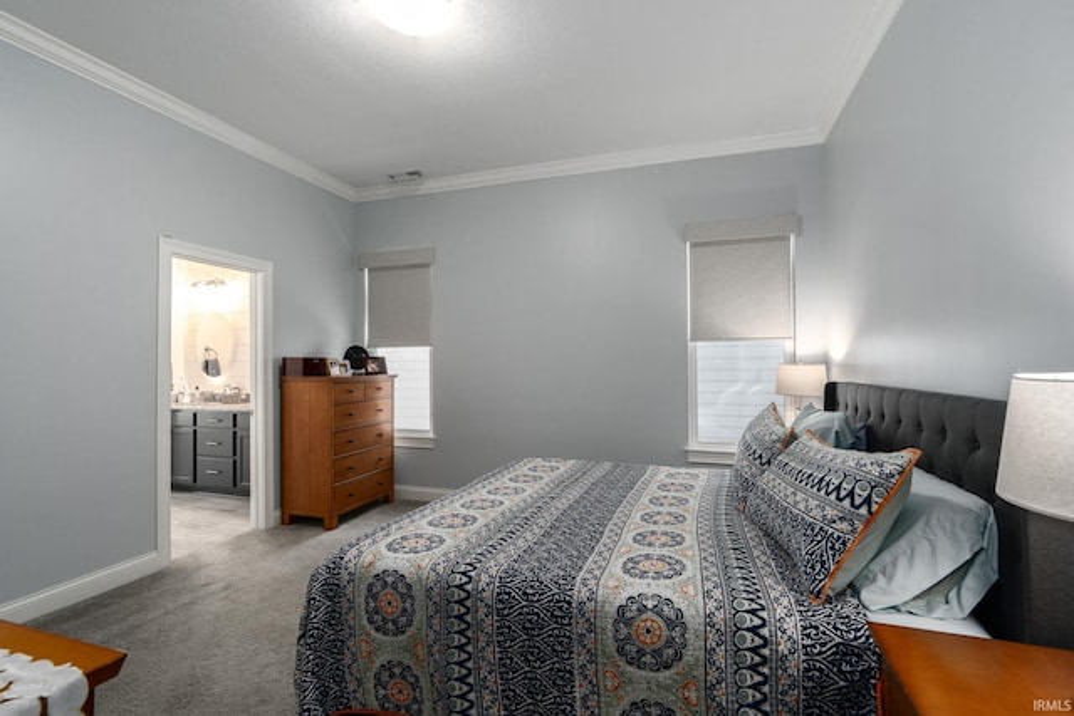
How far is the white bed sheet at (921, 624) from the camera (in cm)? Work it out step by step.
Edge pixels: (866, 615), (986, 631)
True span ≈ 30.7 cm
Apparent span = √((986 − 866)² + (631 − 615)²) = 121 px
Focal length ≈ 530 px
Depth = focal length × true span ÷ apparent span = 530 × 30.7 ÷ 121 = 134.5 cm
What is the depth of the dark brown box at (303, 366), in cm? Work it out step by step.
Edge pixels: (280, 367), (330, 366)
True span ≈ 39.5 cm
Apparent span = √((330 − 280)² + (367 − 366)²) = 50 px
Depth = focal length × true span ÷ apparent span = 530 × 39.5 ÷ 50 = 418.7 cm
